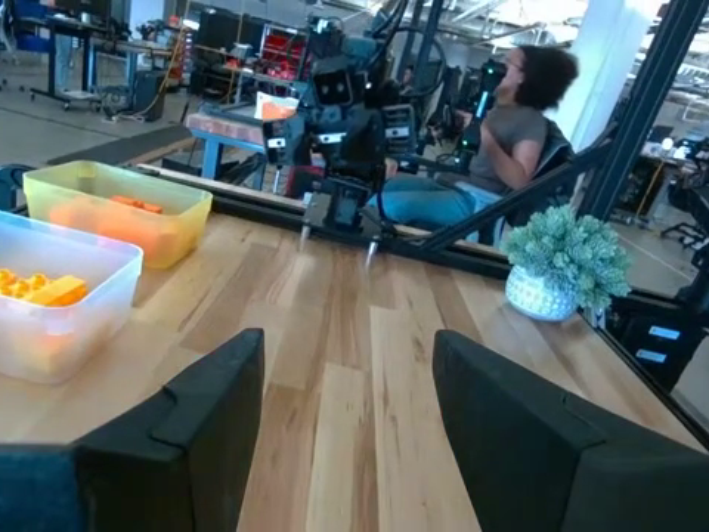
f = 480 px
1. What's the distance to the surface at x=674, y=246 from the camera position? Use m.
About 3.879 m from the camera.
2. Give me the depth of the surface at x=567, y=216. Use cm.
Its depth is about 64.2 cm.
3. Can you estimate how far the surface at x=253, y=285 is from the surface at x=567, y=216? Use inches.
Straight line: 16.3 in.
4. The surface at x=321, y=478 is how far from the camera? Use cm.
That's 30.9 cm.
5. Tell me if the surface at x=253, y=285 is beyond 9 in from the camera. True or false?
true
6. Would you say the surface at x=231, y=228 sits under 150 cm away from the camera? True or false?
true
